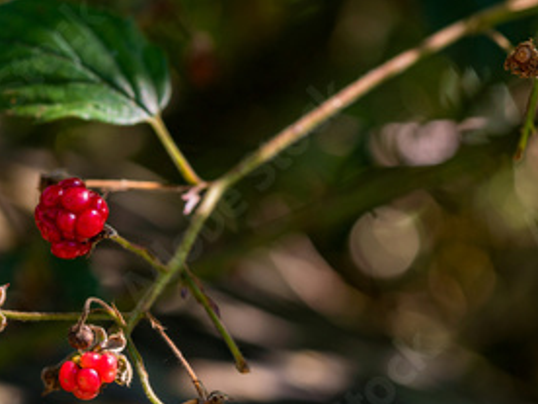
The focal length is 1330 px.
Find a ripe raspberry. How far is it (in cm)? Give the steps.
Location: (71, 217)
Endpoints: (69, 178), (71, 258)
Size in the image = sqrt((71 - 69)**2 + (258 - 178)**2) = 80 px
Real size ~ 1.1 cm
Distance = focal length * real size / size in the image = 1330 * 1.1 / 80 = 18.3 cm
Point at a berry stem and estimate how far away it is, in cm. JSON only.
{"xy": [320, 118], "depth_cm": 21.6}
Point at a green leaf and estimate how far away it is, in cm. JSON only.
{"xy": [53, 61], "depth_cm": 21.7}
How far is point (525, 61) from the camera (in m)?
0.194
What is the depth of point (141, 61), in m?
0.226
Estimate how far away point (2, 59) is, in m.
0.216
